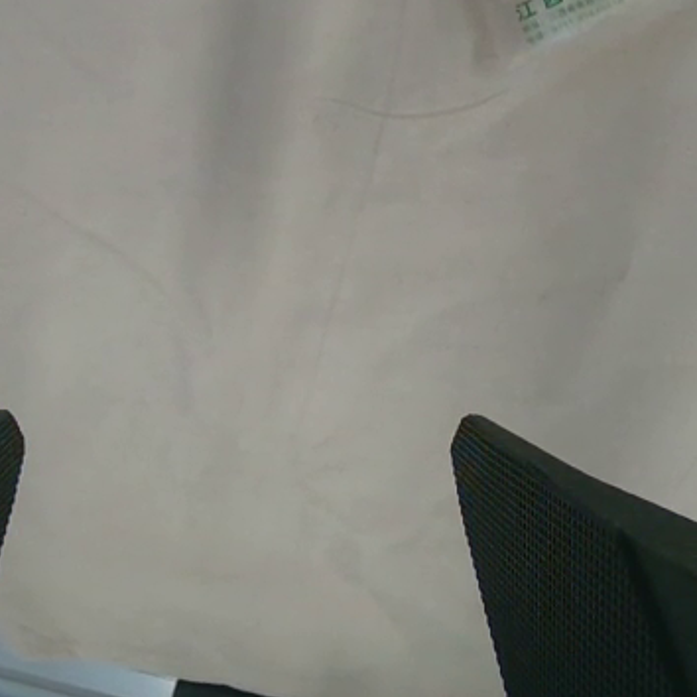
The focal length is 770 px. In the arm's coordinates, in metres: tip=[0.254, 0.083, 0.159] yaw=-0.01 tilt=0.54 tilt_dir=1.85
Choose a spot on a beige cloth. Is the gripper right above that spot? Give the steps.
Beige cloth: pixel (288, 239)
Spot straight below the gripper: (306, 251)
Gap right in the image ≈ -0.006 m
Gap up in the image ≈ 0.004 m
Image right, in the arm's axes = (cos(yaw), sin(yaw)) = (cos(-0.01), sin(-0.01)) = (1.000, -0.010)
Image up, in the arm's axes = (-sin(yaw), cos(yaw)) = (0.010, 1.000)
Move = gap right × image right + gap up × image up = -0.006 × (1.000, -0.010) + 0.004 × (0.010, 1.000) = (-0.006, 0.004) m
New position = tip + move = (0.254, 0.083) + (-0.006, 0.004) = (0.248, 0.087) m
Length of the move = √((-0.006)² + 0.004²) = 0.007 m
Lined up (within 0.02 m)? 0.007 < 0.02, so yes
